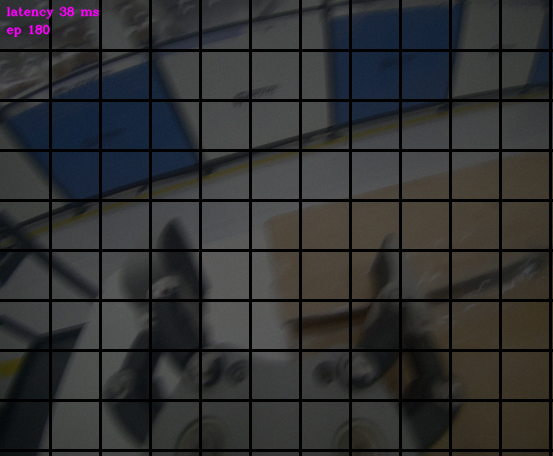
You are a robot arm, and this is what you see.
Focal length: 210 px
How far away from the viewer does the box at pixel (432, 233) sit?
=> approx. 0.14 metres
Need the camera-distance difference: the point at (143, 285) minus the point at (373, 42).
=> approx. -1.70 metres
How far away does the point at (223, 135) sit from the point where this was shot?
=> approx. 2.06 metres
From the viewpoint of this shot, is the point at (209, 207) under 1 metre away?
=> no
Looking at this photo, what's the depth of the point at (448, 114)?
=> approx. 2.26 metres
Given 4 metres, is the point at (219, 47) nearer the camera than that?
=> yes
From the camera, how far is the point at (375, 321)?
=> approx. 0.08 metres
